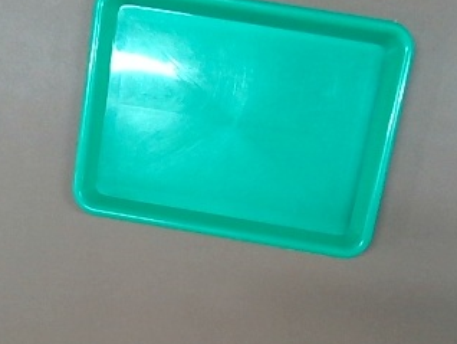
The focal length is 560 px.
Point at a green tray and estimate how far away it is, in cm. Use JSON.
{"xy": [239, 118], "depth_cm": 62.2}
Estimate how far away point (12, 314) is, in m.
0.686
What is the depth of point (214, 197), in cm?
64.1
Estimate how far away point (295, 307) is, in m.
0.661
